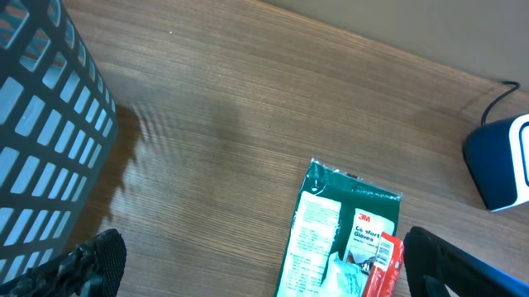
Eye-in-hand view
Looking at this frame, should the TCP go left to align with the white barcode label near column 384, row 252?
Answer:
no
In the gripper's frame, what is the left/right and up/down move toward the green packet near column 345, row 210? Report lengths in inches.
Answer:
4.1 inches right and 5.9 inches down
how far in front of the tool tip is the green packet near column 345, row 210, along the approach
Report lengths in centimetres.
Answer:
about 20.2 centimetres
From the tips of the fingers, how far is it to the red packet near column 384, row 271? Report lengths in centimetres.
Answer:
about 30.0 centimetres
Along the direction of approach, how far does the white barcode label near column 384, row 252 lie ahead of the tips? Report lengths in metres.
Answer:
about 0.173 metres
